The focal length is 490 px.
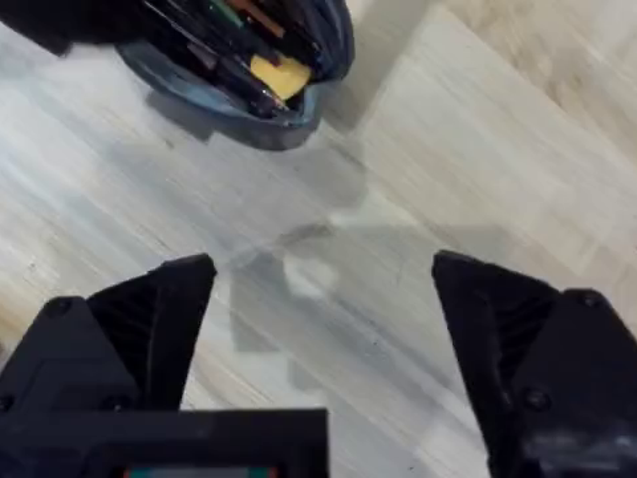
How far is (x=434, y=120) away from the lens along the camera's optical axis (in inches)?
14.55

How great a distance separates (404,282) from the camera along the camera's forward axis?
0.376 metres

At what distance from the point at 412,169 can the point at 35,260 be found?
0.294 metres

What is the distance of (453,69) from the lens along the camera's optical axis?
0.368 metres

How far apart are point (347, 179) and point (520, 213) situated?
0.451ft

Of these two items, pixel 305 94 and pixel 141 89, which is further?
pixel 141 89

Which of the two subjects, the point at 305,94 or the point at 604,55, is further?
the point at 604,55

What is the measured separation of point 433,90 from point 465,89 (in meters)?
0.025

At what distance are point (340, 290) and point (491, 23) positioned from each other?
23.4cm

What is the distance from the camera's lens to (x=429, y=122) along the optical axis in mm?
369

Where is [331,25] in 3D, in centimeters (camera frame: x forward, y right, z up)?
(30.3, 0.8, 13.4)

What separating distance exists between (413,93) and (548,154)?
11.5 cm

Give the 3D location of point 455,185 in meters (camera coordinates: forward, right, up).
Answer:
(0.373, 0.106, 0.041)

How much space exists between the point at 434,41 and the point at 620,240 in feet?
0.697

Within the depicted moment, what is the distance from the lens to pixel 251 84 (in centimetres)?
32.5

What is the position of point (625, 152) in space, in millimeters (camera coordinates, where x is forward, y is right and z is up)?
(375, 239, 68)

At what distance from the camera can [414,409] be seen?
383 mm

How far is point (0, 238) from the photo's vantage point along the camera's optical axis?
36.5cm

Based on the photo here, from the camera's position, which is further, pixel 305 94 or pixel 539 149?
pixel 539 149

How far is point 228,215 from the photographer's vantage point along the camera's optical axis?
369 mm

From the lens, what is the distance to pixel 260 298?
0.374 metres
